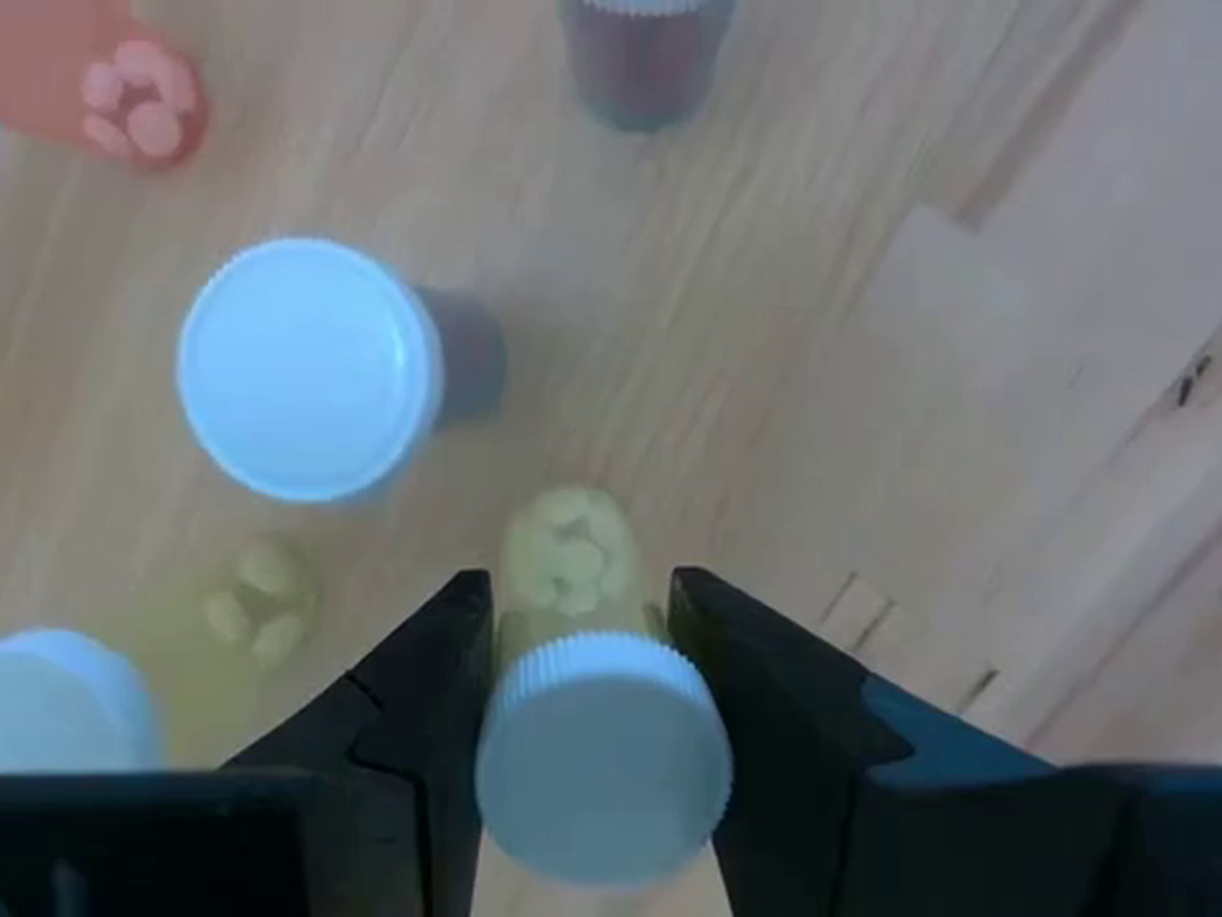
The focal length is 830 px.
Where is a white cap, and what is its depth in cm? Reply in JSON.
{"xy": [604, 755], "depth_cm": 7.5}
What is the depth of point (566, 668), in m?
0.075
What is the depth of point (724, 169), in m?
0.127
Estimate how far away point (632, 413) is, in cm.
13.5
